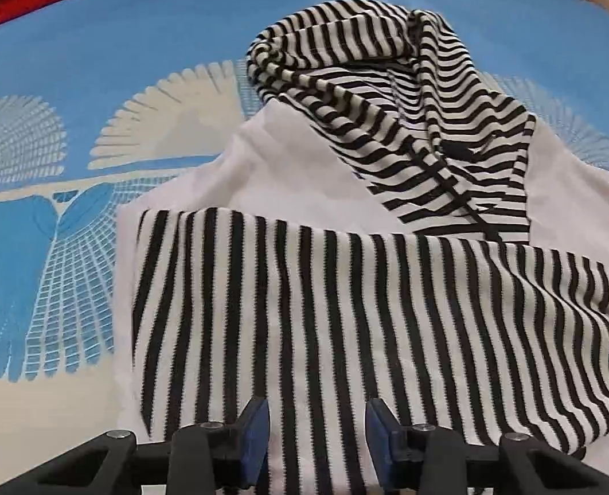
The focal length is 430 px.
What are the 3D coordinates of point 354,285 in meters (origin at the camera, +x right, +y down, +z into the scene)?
(0.028, 0.021, 0.243)

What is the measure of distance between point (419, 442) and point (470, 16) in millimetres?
649

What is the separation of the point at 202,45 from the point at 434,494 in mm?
461

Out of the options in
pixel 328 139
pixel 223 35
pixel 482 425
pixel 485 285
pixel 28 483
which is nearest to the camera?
pixel 28 483

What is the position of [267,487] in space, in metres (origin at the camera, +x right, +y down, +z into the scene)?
(-0.019, 0.113, 0.180)

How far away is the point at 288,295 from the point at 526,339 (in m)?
0.147

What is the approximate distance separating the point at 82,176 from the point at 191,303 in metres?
0.162

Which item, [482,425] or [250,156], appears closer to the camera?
[482,425]

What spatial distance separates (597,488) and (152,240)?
251mm

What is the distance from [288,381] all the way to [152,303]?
0.093 meters

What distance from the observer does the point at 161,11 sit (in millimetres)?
468

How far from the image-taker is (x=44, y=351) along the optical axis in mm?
225

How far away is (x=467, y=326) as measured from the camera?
23.5 centimetres

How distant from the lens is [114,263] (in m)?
0.263

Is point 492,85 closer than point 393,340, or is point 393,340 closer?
point 393,340

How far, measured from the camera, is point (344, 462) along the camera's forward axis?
18.4cm

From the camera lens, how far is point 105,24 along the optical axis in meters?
0.447

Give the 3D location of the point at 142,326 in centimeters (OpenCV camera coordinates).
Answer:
(-9.3, 4.3, 23.0)

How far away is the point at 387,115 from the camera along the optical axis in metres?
0.328

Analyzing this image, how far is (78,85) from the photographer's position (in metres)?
0.372

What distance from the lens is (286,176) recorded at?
0.984 feet

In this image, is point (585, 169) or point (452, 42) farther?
point (452, 42)

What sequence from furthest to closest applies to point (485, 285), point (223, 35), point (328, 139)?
point (223, 35) > point (328, 139) > point (485, 285)
